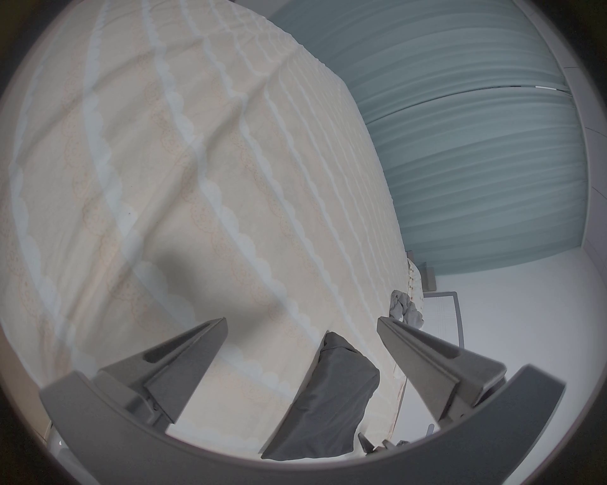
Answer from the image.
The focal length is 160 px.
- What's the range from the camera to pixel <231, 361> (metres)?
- 0.113 metres
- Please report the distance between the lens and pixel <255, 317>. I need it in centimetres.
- 14.1 centimetres
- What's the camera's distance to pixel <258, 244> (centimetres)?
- 15.9 centimetres
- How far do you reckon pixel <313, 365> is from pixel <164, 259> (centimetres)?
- 21.3 centimetres
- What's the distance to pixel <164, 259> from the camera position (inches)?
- 3.6 inches
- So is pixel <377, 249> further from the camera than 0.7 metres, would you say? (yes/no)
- no
